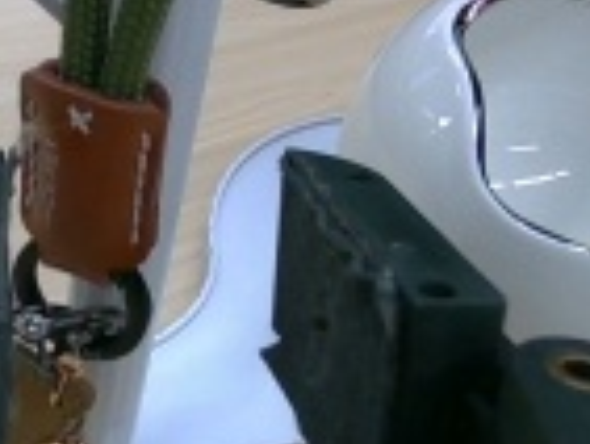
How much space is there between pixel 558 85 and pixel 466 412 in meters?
0.237

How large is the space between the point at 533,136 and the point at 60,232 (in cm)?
20.7

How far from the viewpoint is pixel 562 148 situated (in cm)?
31.5

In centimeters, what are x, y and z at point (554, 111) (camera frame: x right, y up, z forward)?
(7.8, 3.5, 30.8)

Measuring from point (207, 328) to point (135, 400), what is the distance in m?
0.065

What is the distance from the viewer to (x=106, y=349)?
0.162m

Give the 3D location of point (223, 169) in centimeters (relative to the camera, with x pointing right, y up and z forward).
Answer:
(-2.8, 2.0, 35.2)

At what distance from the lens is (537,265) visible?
210 mm

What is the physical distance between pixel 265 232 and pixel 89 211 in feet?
0.594

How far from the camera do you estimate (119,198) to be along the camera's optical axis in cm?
13.0

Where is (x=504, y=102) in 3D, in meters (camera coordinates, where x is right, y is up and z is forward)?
(0.061, 0.037, 0.298)

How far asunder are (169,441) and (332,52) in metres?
0.245

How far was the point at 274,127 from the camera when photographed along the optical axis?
14.99 inches

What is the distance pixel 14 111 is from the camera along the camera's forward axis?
1.152ft

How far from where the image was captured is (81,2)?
0.373ft

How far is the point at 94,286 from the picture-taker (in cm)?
15.5

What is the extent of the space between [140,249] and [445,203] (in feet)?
0.321

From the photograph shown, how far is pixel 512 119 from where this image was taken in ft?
0.992
